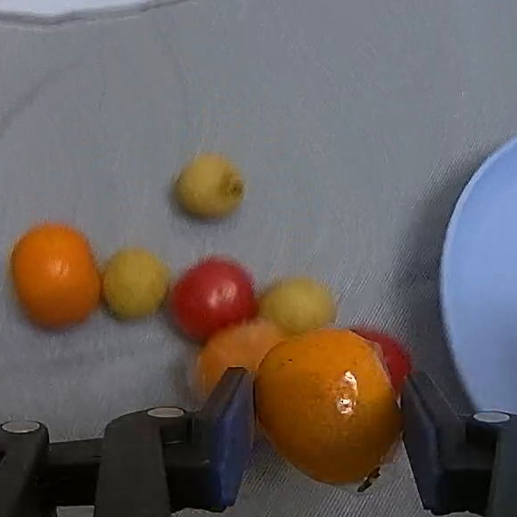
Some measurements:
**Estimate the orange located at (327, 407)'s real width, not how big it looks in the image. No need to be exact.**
Just about 3 centimeters.

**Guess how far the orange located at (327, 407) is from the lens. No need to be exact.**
14 centimeters.

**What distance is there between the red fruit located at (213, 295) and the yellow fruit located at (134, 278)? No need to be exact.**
roughly 3 centimeters

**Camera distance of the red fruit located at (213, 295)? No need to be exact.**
The camera is 23 centimeters from the red fruit located at (213, 295).

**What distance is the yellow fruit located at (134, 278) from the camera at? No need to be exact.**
24 centimeters or so.

